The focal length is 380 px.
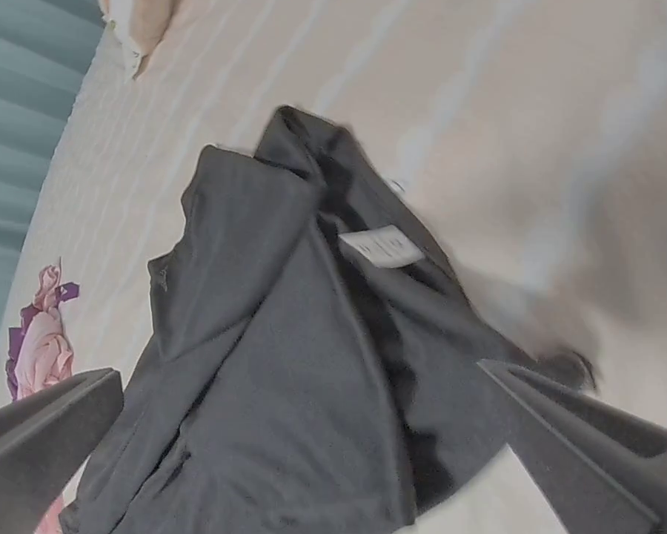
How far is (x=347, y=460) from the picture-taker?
167 millimetres

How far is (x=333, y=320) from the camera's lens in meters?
0.181

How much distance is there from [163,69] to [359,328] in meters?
0.440

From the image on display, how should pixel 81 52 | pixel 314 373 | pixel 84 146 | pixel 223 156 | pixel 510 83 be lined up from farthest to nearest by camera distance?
pixel 81 52, pixel 84 146, pixel 223 156, pixel 314 373, pixel 510 83

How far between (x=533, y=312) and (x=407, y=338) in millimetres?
51

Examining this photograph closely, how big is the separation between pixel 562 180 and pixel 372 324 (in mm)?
97

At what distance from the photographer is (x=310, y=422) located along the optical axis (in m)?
0.184

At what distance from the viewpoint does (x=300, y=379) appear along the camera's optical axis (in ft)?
0.631

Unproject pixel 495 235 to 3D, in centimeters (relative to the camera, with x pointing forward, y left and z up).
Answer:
(15.1, -6.5, 1.1)

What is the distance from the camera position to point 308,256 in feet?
0.645

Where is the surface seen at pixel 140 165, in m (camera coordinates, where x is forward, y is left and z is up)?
(0.413, 0.232, 0.115)

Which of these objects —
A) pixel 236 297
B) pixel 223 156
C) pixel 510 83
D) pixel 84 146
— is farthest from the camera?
pixel 84 146

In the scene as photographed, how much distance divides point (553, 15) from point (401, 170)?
0.103m

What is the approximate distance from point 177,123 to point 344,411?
0.331m

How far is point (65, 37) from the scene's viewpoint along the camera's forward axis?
1030 mm

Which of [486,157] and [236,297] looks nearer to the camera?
[486,157]

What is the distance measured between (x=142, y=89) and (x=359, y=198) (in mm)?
444

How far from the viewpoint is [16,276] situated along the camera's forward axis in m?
1.205

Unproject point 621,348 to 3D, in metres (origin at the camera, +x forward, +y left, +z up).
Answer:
(0.116, -0.097, -0.031)

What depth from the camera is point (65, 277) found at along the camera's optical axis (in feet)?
1.953

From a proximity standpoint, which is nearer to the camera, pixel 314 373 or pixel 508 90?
pixel 508 90

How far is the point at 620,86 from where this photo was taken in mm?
119

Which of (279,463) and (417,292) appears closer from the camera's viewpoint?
(417,292)
